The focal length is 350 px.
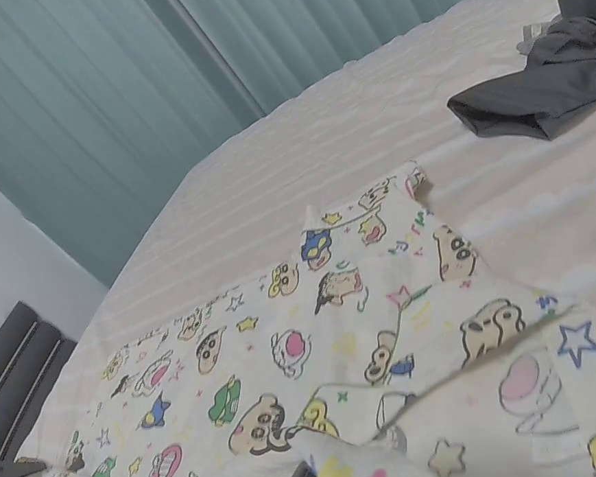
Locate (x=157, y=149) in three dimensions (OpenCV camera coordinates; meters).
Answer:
(-0.707, -0.448, 1.721)

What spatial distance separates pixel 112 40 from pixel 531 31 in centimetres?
163.2

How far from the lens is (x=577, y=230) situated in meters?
0.201

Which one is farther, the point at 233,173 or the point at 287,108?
the point at 287,108

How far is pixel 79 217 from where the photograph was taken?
202.3 centimetres

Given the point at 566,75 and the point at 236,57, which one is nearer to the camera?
the point at 566,75

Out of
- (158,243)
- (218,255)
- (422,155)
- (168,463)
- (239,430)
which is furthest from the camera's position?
(158,243)

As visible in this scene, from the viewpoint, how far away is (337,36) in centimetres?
132.2

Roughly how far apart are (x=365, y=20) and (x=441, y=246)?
1.347 metres

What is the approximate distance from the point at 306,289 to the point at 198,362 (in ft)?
0.484

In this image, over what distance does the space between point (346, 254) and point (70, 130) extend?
1.937 m

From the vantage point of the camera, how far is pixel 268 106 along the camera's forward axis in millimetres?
1531

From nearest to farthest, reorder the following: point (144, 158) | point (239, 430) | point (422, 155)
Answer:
1. point (239, 430)
2. point (422, 155)
3. point (144, 158)

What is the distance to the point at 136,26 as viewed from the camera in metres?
1.366

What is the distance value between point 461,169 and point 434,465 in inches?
10.83

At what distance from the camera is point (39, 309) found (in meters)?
1.890

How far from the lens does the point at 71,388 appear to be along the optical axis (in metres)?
0.584

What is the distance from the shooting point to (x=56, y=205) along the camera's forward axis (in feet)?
6.474

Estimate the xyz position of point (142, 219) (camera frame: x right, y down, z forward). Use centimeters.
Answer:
(-90.8, -11.8, 200.9)

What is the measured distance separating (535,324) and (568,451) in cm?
7.4

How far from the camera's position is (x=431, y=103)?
1.624ft

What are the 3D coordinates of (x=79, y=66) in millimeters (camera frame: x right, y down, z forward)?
(-1051, -829, 1485)

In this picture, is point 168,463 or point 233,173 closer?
point 168,463
